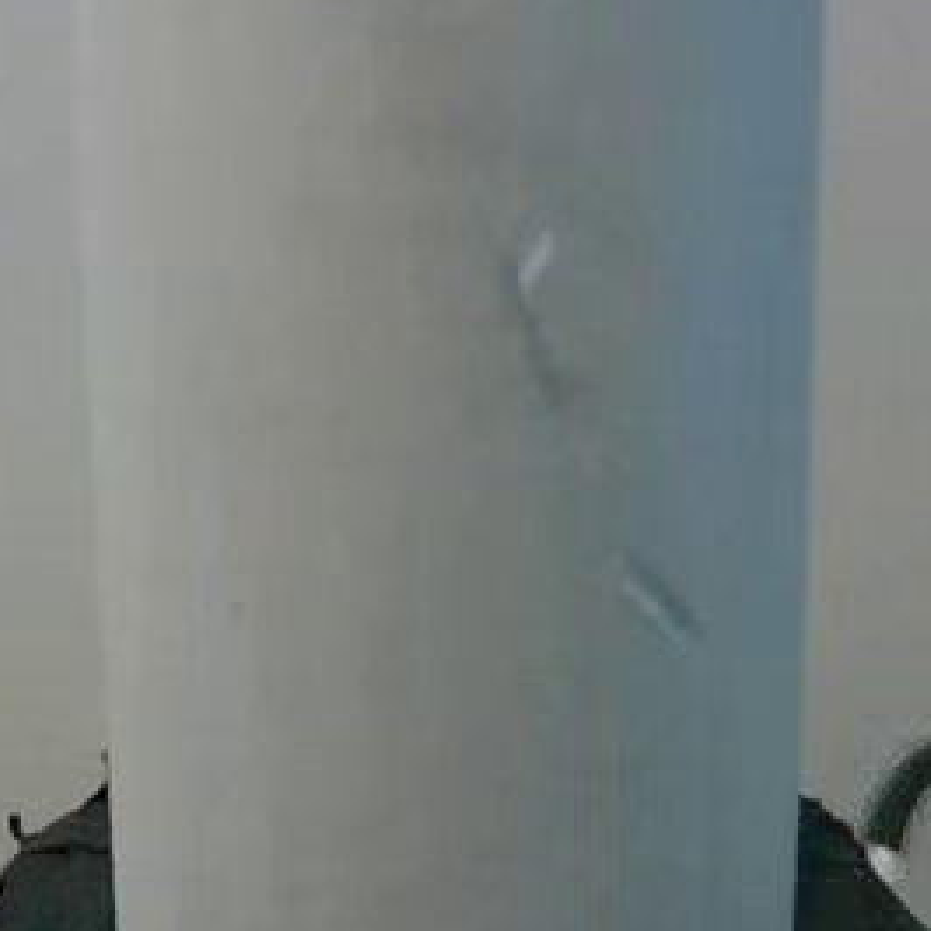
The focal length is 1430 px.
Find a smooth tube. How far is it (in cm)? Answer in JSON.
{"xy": [446, 96], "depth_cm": 5.6}
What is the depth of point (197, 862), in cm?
6.2
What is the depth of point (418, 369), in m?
0.056
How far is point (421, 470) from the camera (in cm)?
5.6
